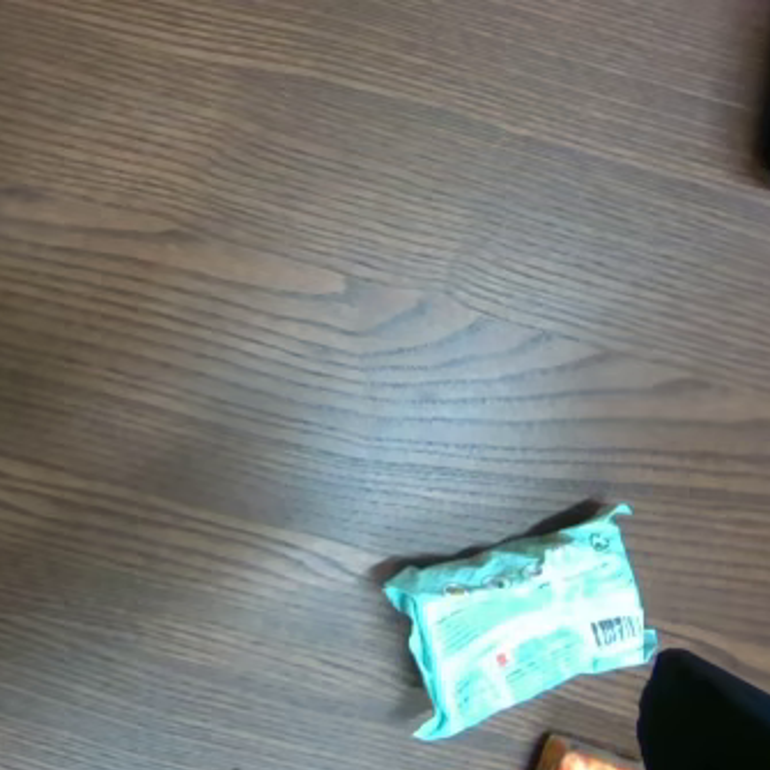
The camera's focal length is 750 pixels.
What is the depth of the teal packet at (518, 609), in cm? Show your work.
Actual size ≈ 6.9 cm
Opposite edges: (500, 546), (543, 691)
Size in pixels = √((543 − 500)² + (691 − 546)²) = 151 px
Distance from the camera = focal length × actual size ÷ size in pixels = 750 × 6.9 ÷ 151 = 34.3 cm
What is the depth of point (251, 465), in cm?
35.1
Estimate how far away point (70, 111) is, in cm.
34.4
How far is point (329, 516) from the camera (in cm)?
35.4
